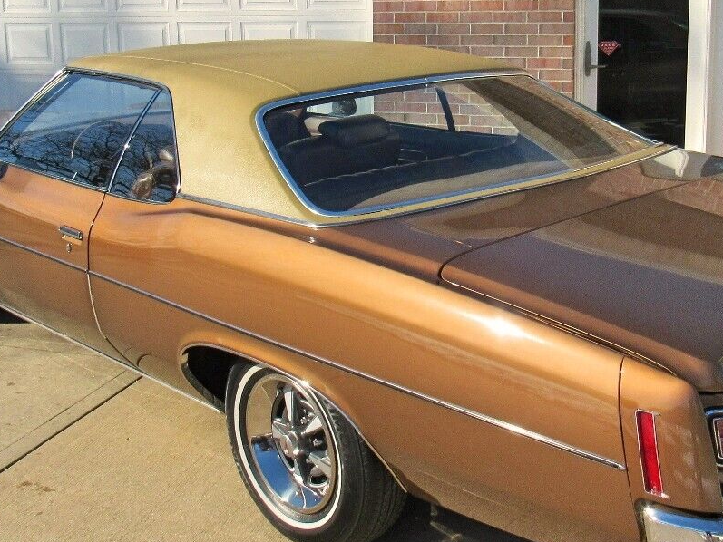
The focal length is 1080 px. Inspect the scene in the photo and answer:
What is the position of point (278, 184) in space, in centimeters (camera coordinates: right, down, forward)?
(-25, -26, 320)

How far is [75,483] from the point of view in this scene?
3.69 metres

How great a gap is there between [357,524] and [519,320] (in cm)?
91

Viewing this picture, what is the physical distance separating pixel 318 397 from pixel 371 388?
26 centimetres

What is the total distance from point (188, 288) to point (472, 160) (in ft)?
3.37

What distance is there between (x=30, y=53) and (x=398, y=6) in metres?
3.38

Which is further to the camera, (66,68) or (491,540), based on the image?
(66,68)

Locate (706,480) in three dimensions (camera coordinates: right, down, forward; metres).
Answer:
(0.72, 0.44, 2.28)

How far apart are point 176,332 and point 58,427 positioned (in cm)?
99

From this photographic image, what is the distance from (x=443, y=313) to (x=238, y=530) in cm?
119

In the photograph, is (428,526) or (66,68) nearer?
(428,526)

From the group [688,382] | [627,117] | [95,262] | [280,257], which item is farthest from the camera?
[627,117]

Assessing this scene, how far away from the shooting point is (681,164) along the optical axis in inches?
151

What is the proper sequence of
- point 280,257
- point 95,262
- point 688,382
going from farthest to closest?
point 95,262 > point 280,257 > point 688,382

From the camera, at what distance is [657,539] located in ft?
7.62

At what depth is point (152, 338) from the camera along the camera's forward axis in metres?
3.52

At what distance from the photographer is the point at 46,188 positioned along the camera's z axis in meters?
4.01

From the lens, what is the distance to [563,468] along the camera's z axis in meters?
2.43

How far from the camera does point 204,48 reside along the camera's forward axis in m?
4.23

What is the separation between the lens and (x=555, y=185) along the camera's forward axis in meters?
3.47

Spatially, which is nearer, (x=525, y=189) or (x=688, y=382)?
(x=688, y=382)

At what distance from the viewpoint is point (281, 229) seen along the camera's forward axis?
10.2 feet

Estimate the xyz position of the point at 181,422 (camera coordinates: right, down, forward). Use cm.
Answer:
(-68, 57, 413)
